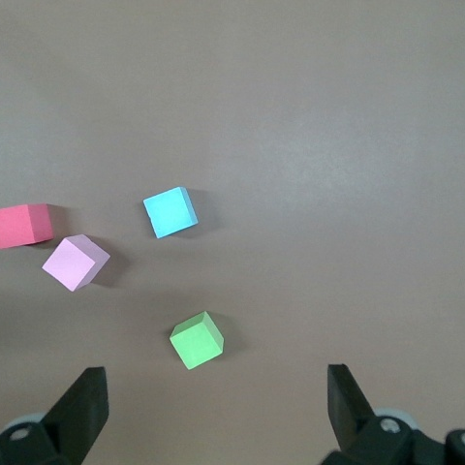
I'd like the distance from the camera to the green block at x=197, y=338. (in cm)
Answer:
approximately 57.3 cm
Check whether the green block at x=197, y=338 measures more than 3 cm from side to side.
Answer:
yep
